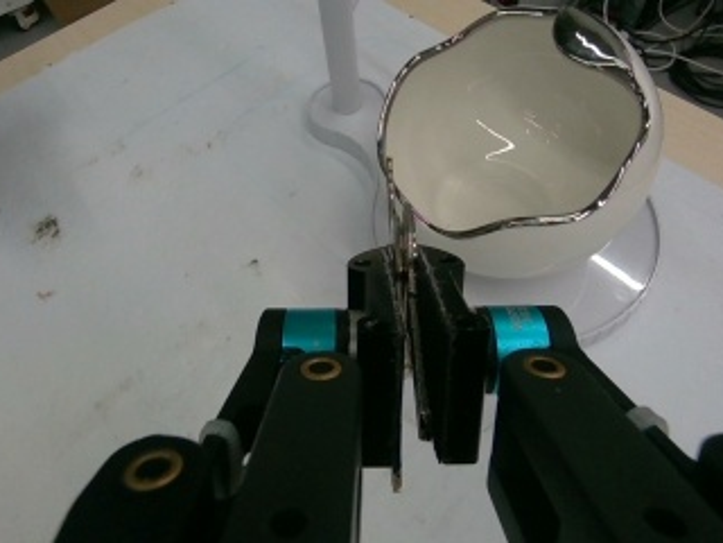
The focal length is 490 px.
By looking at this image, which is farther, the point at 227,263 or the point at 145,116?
the point at 145,116

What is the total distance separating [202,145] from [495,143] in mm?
212

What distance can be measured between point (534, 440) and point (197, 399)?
23.9 centimetres

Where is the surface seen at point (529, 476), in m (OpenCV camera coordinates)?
(0.023, 0.028, 0.067)

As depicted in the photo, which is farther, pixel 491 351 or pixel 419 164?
pixel 419 164

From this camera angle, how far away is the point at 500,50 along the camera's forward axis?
10.36 inches

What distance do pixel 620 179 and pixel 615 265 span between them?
94 mm

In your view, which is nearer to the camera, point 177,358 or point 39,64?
point 177,358

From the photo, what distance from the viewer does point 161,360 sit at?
0.921ft

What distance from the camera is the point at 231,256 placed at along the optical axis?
313 millimetres

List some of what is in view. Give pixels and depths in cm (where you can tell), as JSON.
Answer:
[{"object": "bowl", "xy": [520, 148], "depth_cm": 29.4}, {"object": "thin chain", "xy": [403, 240]}]

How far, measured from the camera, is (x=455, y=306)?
0.283 feet

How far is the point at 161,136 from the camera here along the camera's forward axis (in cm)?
37.5

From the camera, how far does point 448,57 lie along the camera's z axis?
0.266 m

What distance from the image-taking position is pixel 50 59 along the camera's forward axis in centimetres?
46.6

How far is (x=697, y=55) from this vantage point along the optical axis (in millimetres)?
1308

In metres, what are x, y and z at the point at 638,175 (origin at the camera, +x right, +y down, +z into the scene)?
(0.114, -0.040, 0.204)

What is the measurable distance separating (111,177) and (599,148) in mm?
323
